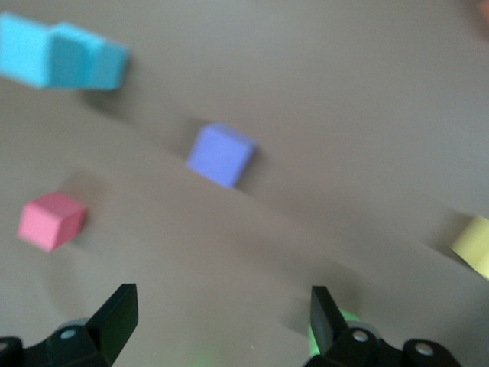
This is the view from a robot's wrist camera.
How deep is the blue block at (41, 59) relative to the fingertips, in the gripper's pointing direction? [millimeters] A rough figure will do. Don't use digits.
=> One hundred seventy-four millimetres
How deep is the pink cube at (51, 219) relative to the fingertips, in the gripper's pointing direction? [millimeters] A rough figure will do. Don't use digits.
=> Two hundred seventy-five millimetres
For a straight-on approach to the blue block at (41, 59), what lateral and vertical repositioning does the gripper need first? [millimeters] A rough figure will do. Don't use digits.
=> Left two hundred eight millimetres / up one hundred seventy-six millimetres
